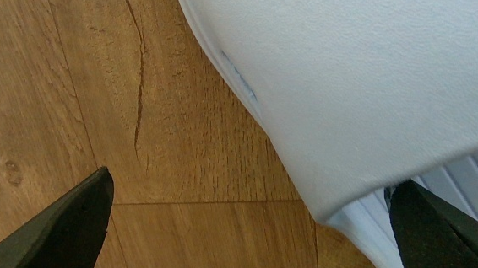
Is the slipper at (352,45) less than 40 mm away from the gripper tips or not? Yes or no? no
